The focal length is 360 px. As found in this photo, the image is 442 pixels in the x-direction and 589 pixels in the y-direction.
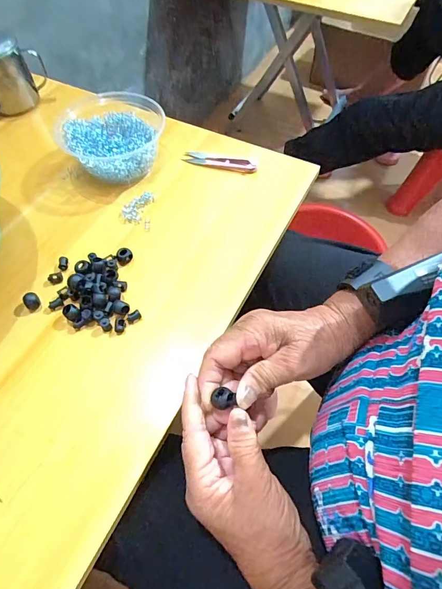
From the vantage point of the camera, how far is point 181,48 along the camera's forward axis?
3.522 ft

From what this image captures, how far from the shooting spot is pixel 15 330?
365mm

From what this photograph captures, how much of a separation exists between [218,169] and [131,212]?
0.136 metres

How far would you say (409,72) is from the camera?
118.7 cm

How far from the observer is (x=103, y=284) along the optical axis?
1.247 ft

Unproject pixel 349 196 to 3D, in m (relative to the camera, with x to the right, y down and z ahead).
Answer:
(0.420, -0.321, 1.176)

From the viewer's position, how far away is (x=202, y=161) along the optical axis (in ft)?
1.626

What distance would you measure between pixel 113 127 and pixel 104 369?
0.320 meters

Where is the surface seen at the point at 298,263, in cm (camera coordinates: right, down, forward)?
(9.9, -4.0, 45.9)

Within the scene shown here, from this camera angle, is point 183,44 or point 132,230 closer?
point 132,230

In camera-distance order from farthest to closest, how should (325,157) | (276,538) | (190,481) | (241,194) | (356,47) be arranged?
(356,47) > (325,157) > (241,194) > (190,481) > (276,538)

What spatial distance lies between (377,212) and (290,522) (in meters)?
1.095

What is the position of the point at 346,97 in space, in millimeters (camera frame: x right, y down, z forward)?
(457, -719, 1317)

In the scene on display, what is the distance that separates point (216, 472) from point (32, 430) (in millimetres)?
172

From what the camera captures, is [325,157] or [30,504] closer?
[30,504]

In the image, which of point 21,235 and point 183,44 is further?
point 183,44

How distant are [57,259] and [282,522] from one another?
0.342 metres

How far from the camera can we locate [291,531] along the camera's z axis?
0.241 meters

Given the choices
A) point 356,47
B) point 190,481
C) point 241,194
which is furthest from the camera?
point 356,47

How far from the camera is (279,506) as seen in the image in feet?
0.797

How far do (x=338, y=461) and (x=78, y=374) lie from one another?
243 mm

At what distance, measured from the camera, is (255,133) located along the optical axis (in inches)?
53.66

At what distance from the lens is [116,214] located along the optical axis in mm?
439
